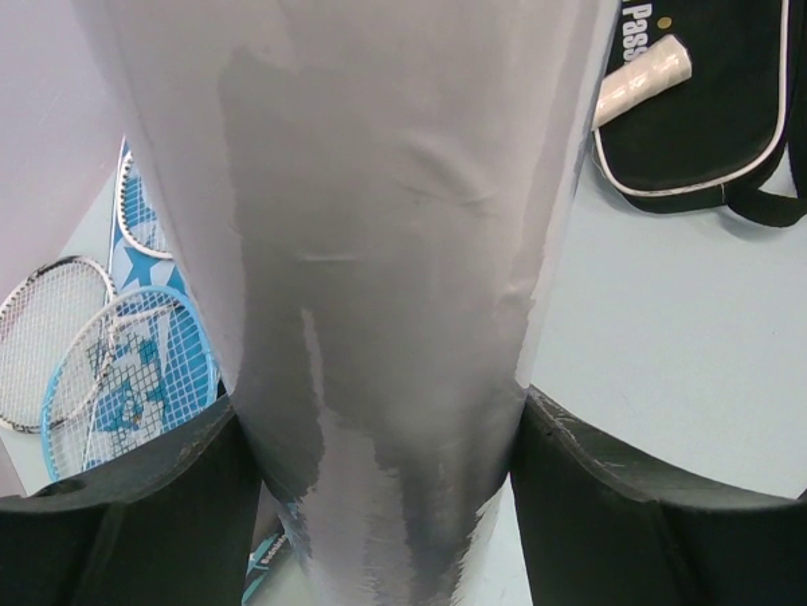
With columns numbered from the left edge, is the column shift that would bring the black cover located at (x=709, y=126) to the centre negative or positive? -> negative
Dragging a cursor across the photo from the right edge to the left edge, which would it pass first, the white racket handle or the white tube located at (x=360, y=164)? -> the white racket handle
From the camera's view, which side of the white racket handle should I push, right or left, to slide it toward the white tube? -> right
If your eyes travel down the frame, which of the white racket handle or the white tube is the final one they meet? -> the white tube
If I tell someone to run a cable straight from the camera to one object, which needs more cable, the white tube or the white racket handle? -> the white racket handle
